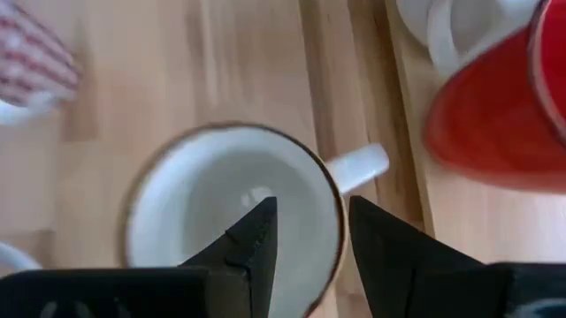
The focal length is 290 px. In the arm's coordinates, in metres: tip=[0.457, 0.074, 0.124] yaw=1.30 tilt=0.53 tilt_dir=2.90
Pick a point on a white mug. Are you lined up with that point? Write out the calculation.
White mug: pixel (233, 163)
Where the gripper would land: (312, 208)
Offset right in the picture ≈ -0.035 m
Offset up in the picture ≈ 0.019 m
Picture right, in the arm's axes = (cos(yaw), sin(yaw)) = (cos(1.30), sin(1.30)) = (0.267, 0.964)
Picture up, in the arm's axes = (-sin(yaw), cos(yaw)) = (-0.964, 0.267)
Move = offset right × picture right + offset up × picture up = -0.035 × (0.267, 0.964) + 0.019 × (-0.964, 0.267) = (-0.028, -0.029) m
Goal = tip + move = (0.457, 0.074) + (-0.028, -0.029) = (0.429, 0.045) m
Distance to move = √((-0.028)² + (-0.029)²) = 0.040 m
Lined up (within 0.02 m)? 0.040 ≥ 0.02, so no
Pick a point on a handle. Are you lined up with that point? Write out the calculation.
Handle: pixel (355, 168)
Where the gripper would land: (312, 208)
Offset right in the picture ≈ 0.020 m
Offset up in the picture ≈ 0.019 m
Picture right, in the arm's axes = (cos(yaw), sin(yaw)) = (cos(1.30), sin(1.30)) = (0.267, 0.964)
Picture up, in the arm's axes = (-sin(yaw), cos(yaw)) = (-0.964, 0.267)
Move = offset right × picture right + offset up × picture up = 0.020 × (0.267, 0.964) + 0.019 × (-0.964, 0.267) = (-0.013, 0.024) m
Goal = tip + move = (0.457, 0.074) + (-0.013, 0.024) = (0.444, 0.098) m
Distance to move = √((-0.013)² + 0.024²) = 0.027 m
Lined up (within 0.02 m)? 0.027 ≥ 0.02, so no
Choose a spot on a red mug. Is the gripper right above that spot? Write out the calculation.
Red mug: pixel (496, 127)
Where the gripper would land: (312, 208)
Offset right in the picture ≈ 0.074 m
Offset up in the picture ≈ 0.033 m
Picture right, in the arm's axes = (cos(yaw), sin(yaw)) = (cos(1.30), sin(1.30)) = (0.267, 0.964)
Picture up, in the arm's axes = (-sin(yaw), cos(yaw)) = (-0.964, 0.267)
Move = offset right × picture right + offset up × picture up = 0.074 × (0.267, 0.964) + 0.033 × (-0.964, 0.267) = (-0.012, 0.080) m
Goal = tip + move = (0.457, 0.074) + (-0.012, 0.080) = (0.445, 0.154) m
Distance to move = √((-0.012)² + 0.080²) = 0.081 m
Lined up (within 0.02 m)? 0.081 ≥ 0.02, so no
